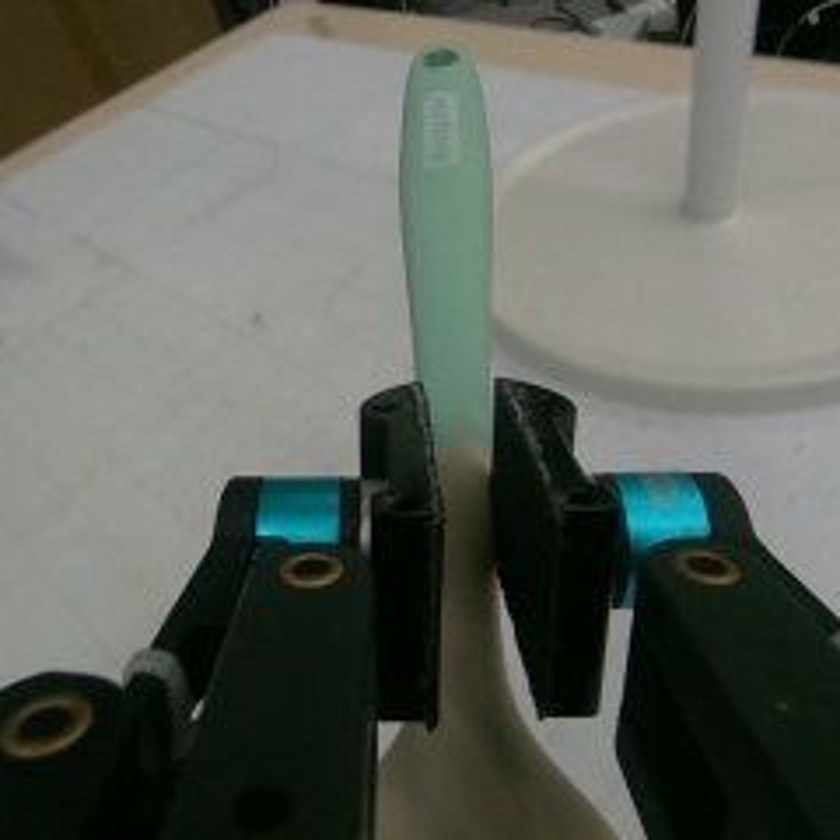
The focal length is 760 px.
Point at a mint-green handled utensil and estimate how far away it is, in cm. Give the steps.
Location: (446, 131)
Edge pixels: (404, 246), (491, 246)
Size in pixels = 491 - 404 = 87 px
Physical size ≈ 1.4 cm
Depth = focal length · physical size / size in pixels = 760 · 1.4 / 87 = 12.2 cm
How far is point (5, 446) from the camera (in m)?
0.331
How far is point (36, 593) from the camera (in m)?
0.269
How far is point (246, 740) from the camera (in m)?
0.049
